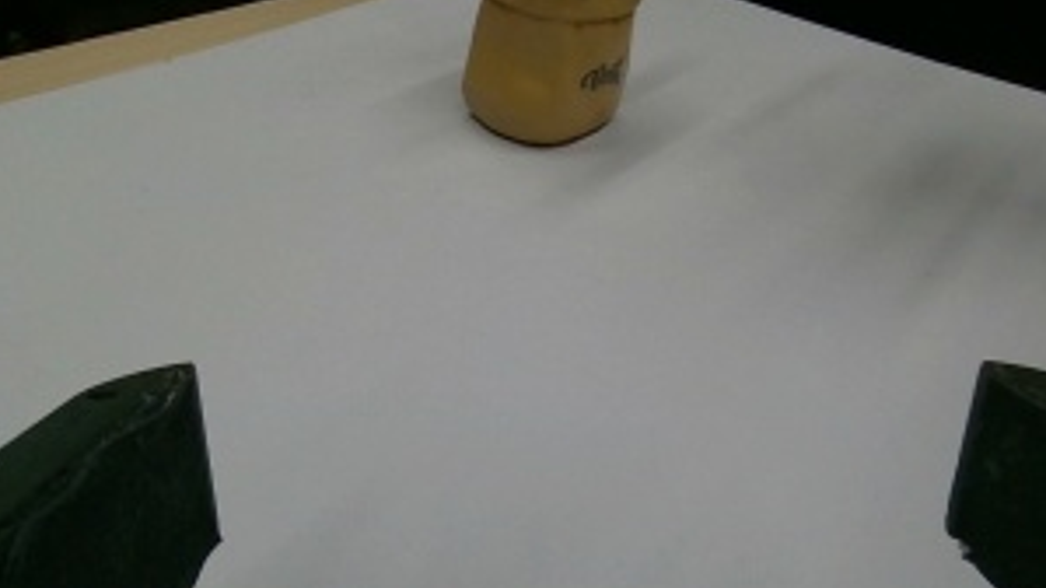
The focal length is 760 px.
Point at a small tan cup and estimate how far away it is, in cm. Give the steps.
Position in the image: (550, 40)
Edge pixels: (473, 34), (624, 64)
Apparent size = sqrt((624 - 473)^2 + (64 - 34)^2) = 154 px
True size ≈ 7.3 cm
Distance from the camera = focal length * true size / apparent size = 760 * 7.3 / 154 = 36.0 cm
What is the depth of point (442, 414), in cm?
23.3
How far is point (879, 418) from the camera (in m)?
0.256
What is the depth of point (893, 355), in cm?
28.2
